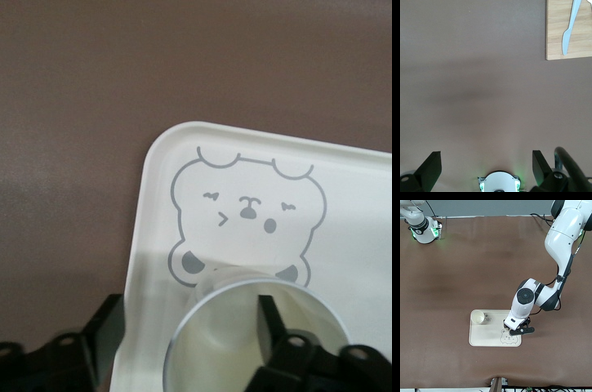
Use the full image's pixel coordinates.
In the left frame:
sideways move to the cup at 224,342 ... 0.019 metres to the right
forward gripper travel left to the cup at 224,342 ... 0.025 metres
